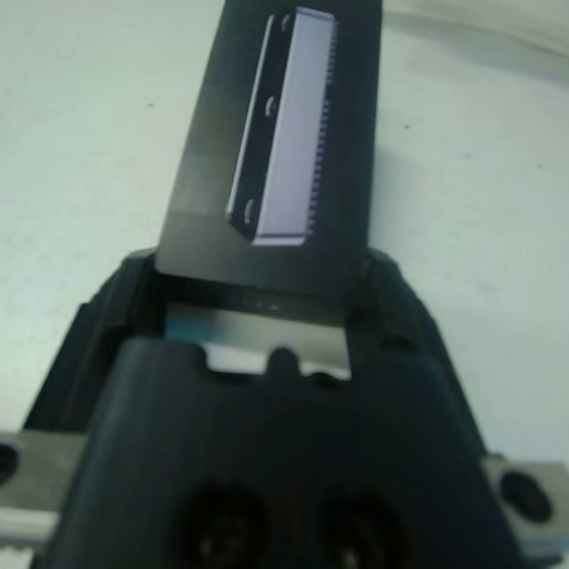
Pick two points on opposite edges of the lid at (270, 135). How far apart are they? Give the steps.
Physical size ≈ 5.4 cm
Opposite edges: (191, 122), (373, 152)
Apparent size = sqrt((373 - 191)^2 + (152 - 122)^2) = 184 px
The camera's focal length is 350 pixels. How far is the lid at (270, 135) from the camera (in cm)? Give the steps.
Distance = focal length * physical size / apparent size = 350 * 5.4 / 184 = 10.3 cm
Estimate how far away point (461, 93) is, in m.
0.206
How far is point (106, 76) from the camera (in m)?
0.189
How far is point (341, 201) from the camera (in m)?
0.097
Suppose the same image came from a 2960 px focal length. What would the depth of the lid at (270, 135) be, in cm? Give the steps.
Distance = focal length * physical size / apparent size = 2960 * 5.4 / 184 = 86.9 cm
